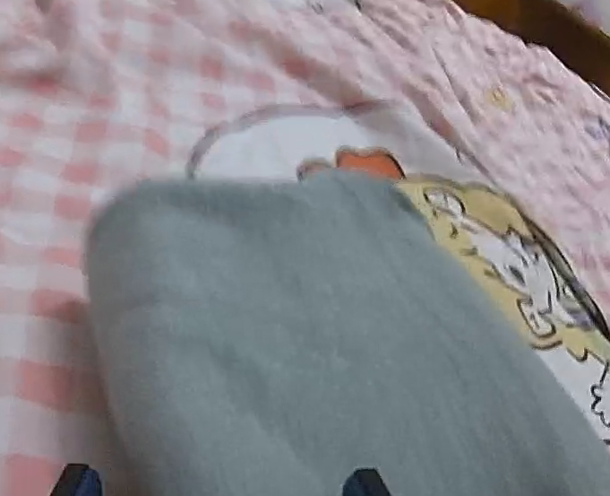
I'd like the distance from the camera to point (359, 178). Use mm.
Answer:
214
what's the real distance point (58, 426) to point (201, 150)
Use mm.
Answer:
196
I'm trying to tell which is farther from the camera, point (246, 129) or point (113, 176).
Answer:
point (246, 129)
checking depth order, point (156, 360) or point (201, 150) nearer the camera?
Answer:
point (156, 360)
